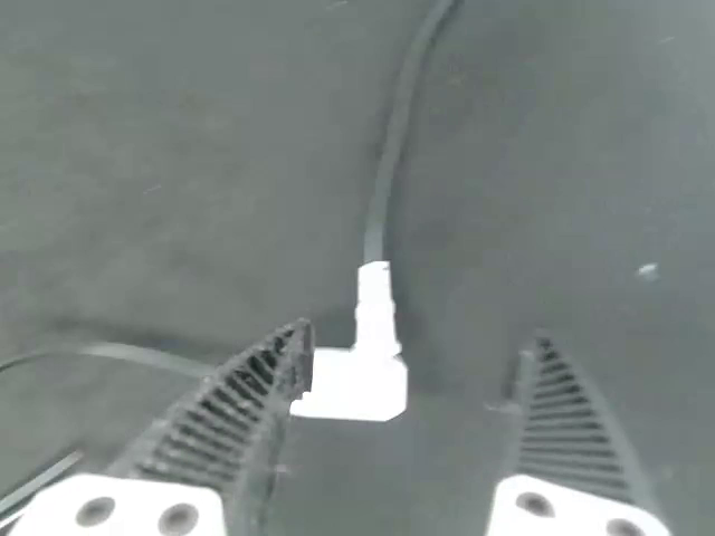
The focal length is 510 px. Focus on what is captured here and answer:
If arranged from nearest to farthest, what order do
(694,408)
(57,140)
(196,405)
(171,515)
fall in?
(171,515) → (196,405) → (57,140) → (694,408)

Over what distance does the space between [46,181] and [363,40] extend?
14.1 centimetres

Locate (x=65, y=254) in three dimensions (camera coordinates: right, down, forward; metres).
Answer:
(-0.116, -0.003, 0.207)

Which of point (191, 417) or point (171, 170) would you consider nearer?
point (191, 417)

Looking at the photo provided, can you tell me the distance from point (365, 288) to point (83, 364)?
0.402 feet

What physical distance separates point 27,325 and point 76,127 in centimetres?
8.4

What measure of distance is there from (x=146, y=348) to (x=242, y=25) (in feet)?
0.455

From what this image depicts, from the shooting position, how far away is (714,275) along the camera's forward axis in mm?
228

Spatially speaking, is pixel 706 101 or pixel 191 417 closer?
pixel 191 417

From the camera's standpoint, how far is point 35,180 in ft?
0.672

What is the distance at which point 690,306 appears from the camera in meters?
0.230

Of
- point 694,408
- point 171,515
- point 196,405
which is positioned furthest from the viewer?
point 694,408

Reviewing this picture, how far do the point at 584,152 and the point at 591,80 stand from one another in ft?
0.097

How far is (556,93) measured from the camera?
21.6 cm

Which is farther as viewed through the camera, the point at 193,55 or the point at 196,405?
the point at 193,55

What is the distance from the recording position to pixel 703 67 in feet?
0.712

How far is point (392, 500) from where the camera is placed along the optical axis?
0.240 meters

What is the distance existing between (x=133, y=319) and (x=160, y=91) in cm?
9.4

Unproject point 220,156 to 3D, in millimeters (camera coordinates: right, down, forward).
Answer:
(-54, -43, 210)

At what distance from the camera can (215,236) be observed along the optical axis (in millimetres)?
214

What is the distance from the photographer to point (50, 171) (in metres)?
0.205

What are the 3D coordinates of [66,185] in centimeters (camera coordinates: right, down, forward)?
(-11.5, -3.0, 20.7)

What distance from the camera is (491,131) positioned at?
0.217 metres
